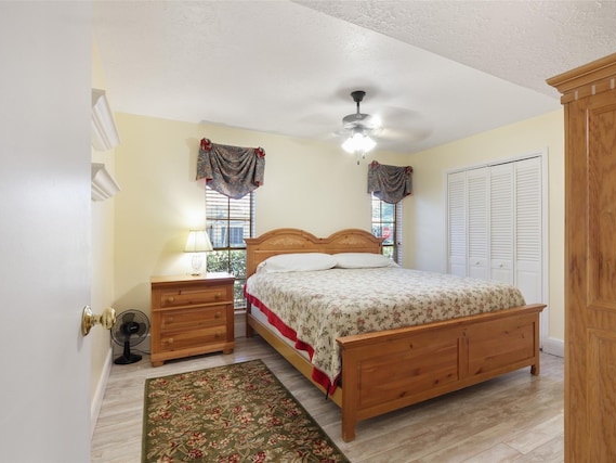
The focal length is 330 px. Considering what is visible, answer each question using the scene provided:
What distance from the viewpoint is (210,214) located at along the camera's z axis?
12.9 ft

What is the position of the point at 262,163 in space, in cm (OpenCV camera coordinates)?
(-55, -83, 401)

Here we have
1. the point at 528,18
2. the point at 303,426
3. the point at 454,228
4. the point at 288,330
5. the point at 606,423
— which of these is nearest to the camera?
the point at 606,423

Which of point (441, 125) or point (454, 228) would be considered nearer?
point (441, 125)

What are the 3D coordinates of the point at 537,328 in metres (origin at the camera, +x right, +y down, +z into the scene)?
(1.93, 0.81, 2.70)

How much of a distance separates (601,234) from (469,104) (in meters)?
2.65

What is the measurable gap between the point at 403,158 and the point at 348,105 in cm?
228

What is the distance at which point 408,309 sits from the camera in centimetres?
222

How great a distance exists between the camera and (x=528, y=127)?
3551 millimetres

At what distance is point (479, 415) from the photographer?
214cm

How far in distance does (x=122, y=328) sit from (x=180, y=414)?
1324mm

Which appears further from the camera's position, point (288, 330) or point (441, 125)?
point (441, 125)

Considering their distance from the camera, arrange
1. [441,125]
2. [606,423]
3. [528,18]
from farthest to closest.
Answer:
[441,125], [528,18], [606,423]

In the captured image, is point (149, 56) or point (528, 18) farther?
point (149, 56)

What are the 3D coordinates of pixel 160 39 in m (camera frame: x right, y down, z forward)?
(-0.95, -1.24, 2.16)

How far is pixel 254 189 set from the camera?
4031 mm

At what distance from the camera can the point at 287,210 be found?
429 centimetres

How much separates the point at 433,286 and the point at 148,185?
306 cm

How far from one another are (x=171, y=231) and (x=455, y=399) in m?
3.16

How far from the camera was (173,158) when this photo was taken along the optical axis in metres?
3.71

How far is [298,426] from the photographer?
2.05m

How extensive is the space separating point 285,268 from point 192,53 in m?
2.22

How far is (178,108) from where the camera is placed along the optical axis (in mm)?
3369
